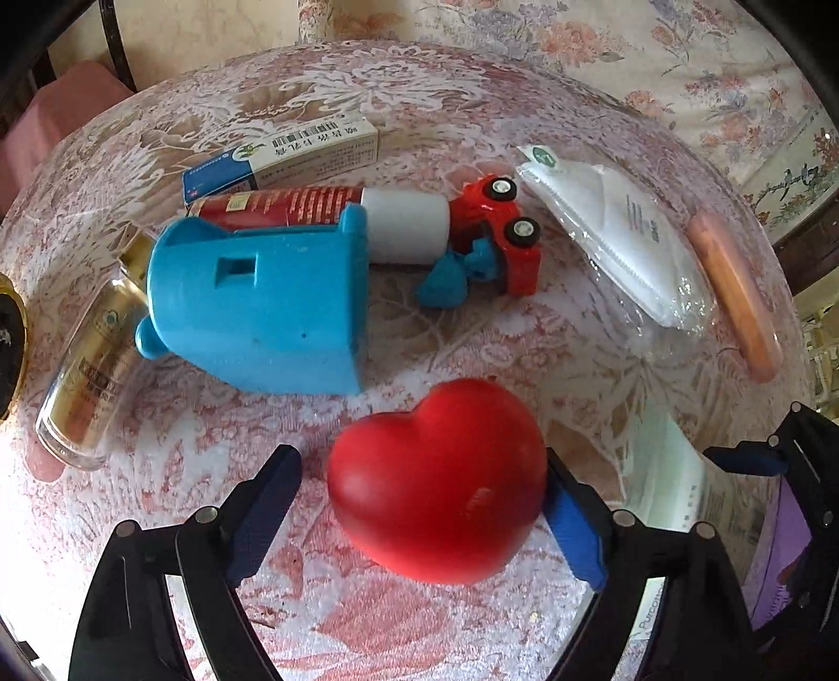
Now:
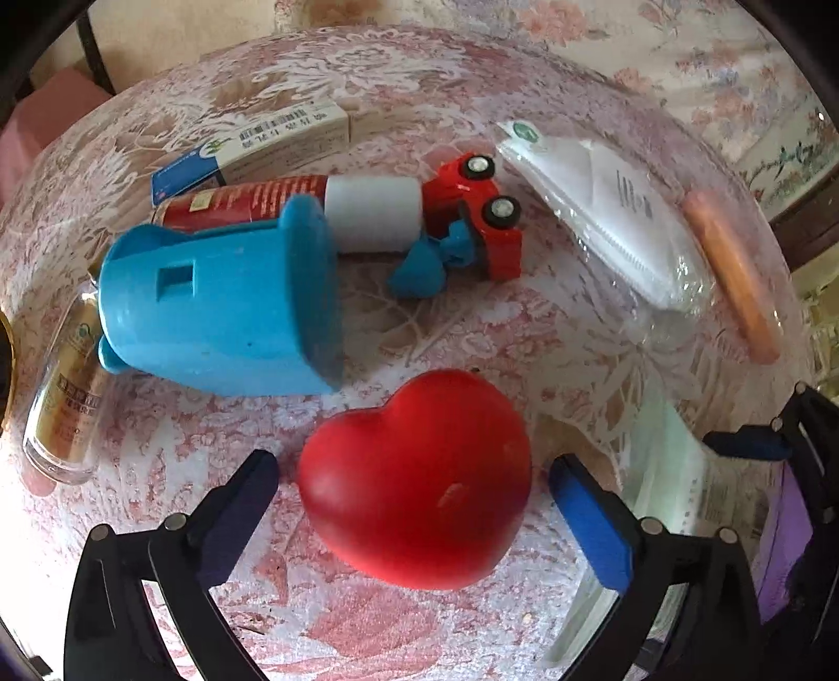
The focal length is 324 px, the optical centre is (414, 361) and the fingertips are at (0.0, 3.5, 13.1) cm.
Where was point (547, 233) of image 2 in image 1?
[561, 253]
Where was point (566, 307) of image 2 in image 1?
[576, 322]
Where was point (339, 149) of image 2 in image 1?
[367, 162]
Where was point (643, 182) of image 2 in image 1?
[651, 206]
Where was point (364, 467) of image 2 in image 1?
[393, 466]
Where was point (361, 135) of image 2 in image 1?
[387, 151]
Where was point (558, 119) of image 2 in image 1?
[572, 143]
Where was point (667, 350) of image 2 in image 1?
[670, 366]
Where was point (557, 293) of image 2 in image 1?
[568, 309]
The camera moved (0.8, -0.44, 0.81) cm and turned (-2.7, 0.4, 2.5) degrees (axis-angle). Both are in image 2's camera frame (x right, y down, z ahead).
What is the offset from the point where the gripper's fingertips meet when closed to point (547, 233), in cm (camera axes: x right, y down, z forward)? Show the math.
Same point in image 1: (561, 253)
Lens distortion: too large to triangulate
Depth ~ 14.7 cm
Right of the camera ~ 6.9 cm
Down from the camera ~ -6.6 cm
From the fingertips = (right, down, depth) - fingertips = (6.9, -6.6, 14.7) - (0.0, 3.5, 13.1) = (6.9, -10.1, 1.6) cm
Between the fingers? no
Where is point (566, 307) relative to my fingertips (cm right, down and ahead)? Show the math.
Same point in image 1: (576, 322)
Lens distortion: small
With the camera's turn undone = (576, 322) rotated by (2.7, -0.4, -2.5) degrees = (572, 300)
Disparity in y = 300 - 307 = -7 px, too small to triangulate
Depth ~ 13.7 cm
Right of the camera ~ 7.0 cm
Down from the camera ~ -2.5 cm
From the fingertips = (right, down, depth) - fingertips = (7.0, -2.5, 13.7) - (0.0, 3.5, 13.1) = (7.0, -6.0, 0.6) cm
Between the fingers? no
